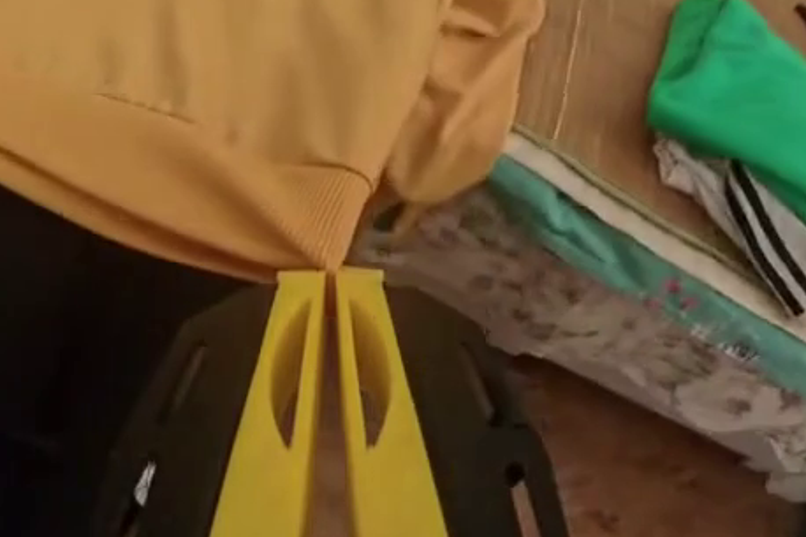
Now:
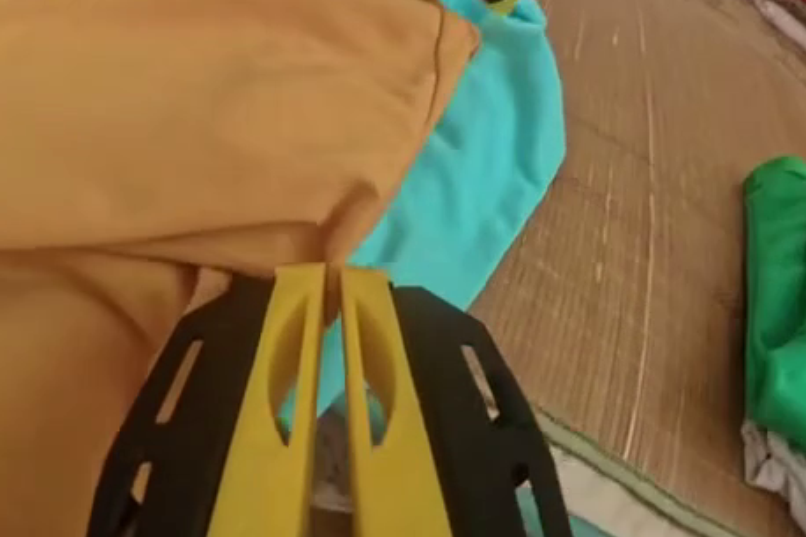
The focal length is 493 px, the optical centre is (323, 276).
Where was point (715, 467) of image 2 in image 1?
[633, 167]
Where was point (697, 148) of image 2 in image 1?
out of view
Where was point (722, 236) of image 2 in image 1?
[643, 40]
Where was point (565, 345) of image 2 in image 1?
[508, 79]
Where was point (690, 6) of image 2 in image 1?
out of view
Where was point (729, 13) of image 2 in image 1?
out of view
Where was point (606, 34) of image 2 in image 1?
out of view
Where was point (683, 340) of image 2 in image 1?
[601, 90]
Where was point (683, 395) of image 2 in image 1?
[601, 119]
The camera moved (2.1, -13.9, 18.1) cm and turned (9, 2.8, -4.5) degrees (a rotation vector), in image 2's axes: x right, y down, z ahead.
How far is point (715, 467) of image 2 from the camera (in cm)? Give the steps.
Match in image 1: (633, 167)
Lens distortion: too large to triangulate
Depth ≈ 24.5 cm
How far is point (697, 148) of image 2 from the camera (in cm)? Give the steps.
Match in image 1: out of view, so can't triangulate
Depth ≈ 42.3 cm
